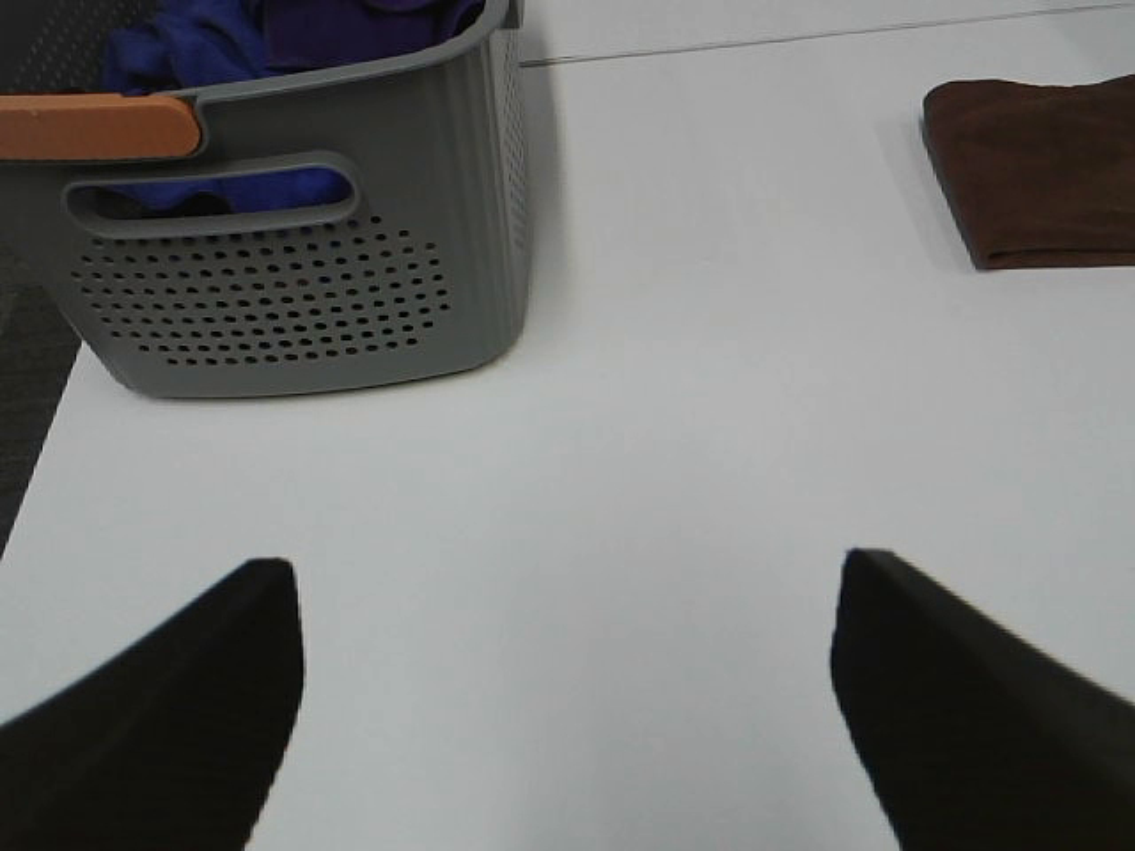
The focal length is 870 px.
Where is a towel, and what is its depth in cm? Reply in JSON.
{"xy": [1034, 160], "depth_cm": 56.6}
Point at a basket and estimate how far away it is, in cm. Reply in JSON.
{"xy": [387, 284], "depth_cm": 42.3}
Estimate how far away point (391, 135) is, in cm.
36.3
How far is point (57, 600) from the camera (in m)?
0.408
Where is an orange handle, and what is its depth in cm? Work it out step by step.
Location: (41, 124)
Edges: (100, 94), (100, 158)
Size in pixels = 158 - 94 = 64 px
Physical size ~ 2.4 cm
Distance from the camera = focal length * physical size / size in pixels = 870 * 2.4 / 64 = 32.6 cm
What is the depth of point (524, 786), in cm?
34.1
